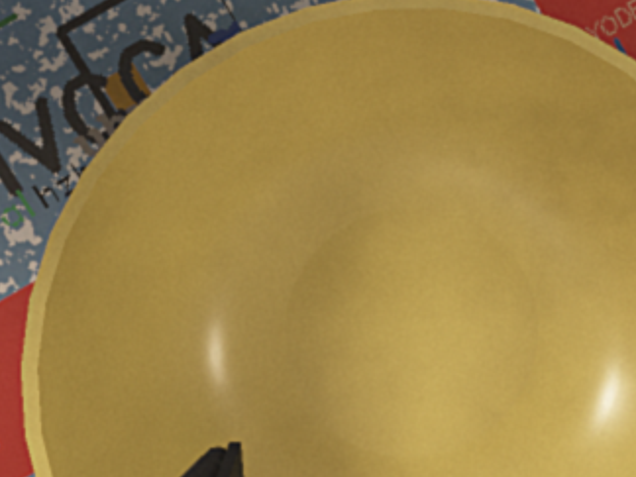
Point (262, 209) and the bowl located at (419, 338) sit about 2.0 inches from each other.
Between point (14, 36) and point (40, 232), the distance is 1.8 inches.
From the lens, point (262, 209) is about 9.4 inches away.
